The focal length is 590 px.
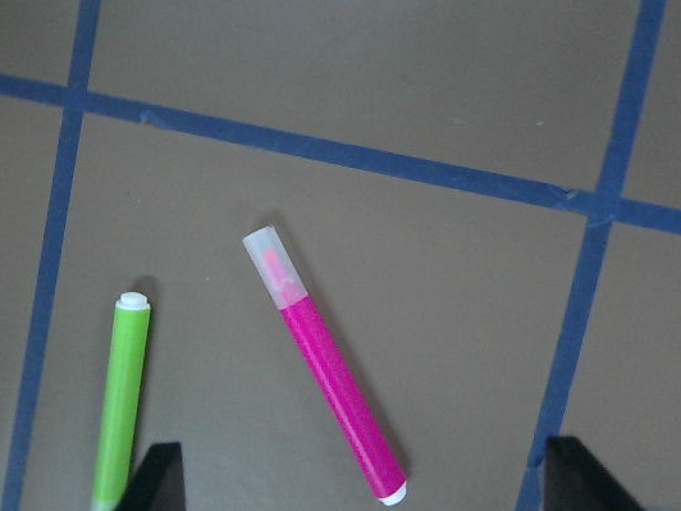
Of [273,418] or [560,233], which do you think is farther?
[273,418]

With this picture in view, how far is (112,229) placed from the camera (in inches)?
10.72

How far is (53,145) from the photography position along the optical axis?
0.893 feet

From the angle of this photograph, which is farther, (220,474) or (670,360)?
(220,474)

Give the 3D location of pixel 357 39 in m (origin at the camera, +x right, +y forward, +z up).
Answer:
(0.007, 0.251, 0.093)

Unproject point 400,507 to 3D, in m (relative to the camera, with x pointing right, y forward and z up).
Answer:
(0.026, 0.268, -0.112)

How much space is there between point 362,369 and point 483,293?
0.203ft

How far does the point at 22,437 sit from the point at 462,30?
280 mm

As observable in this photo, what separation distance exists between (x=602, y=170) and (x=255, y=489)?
207mm

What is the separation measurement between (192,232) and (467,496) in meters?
0.169

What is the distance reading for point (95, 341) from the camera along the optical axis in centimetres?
27.8

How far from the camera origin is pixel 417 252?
0.843ft

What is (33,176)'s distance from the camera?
0.901ft

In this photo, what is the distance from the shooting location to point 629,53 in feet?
0.786

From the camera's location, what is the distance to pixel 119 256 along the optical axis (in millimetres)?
273

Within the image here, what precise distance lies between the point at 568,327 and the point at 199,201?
169 millimetres

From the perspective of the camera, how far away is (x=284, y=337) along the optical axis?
267 millimetres

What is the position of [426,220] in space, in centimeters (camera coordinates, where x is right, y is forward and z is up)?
(3.7, 25.5, 1.5)

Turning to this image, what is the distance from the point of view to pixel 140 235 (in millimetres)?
271

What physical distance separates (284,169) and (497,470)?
0.526 ft
